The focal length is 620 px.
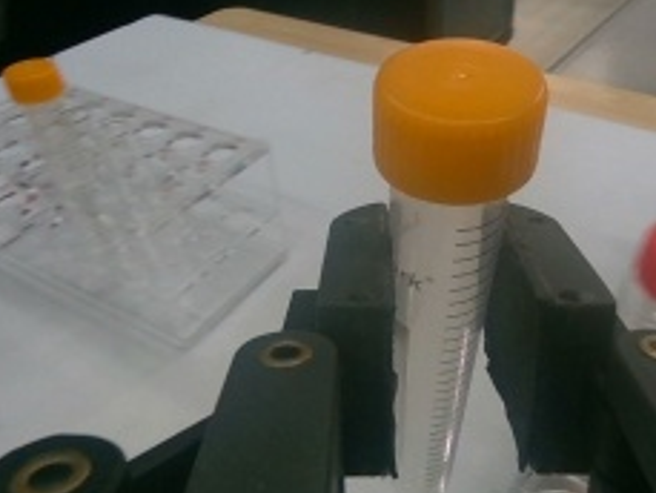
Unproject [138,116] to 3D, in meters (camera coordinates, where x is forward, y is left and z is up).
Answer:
(0.339, 0.097, 0.068)

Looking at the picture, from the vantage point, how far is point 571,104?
0.500m

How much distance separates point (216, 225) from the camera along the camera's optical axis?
324 millimetres

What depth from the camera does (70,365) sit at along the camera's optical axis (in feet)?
0.994

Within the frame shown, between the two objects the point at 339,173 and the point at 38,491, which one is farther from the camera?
the point at 339,173

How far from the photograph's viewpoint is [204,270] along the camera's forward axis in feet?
0.979

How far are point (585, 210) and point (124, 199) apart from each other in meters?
0.252

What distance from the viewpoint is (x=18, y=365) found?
0.307 metres

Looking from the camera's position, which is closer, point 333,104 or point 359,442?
point 359,442

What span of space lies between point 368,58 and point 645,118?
260 millimetres

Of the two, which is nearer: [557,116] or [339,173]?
[339,173]

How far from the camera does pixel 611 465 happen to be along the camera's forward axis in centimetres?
7.3

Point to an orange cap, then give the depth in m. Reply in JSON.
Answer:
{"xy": [462, 116], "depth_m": 0.060}

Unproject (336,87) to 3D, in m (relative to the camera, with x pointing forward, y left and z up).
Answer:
(0.510, -0.008, 0.128)

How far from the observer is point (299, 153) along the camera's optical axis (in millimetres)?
436

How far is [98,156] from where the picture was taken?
0.311 meters

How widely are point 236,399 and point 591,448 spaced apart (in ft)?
0.156

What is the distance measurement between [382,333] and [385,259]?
0.49 inches
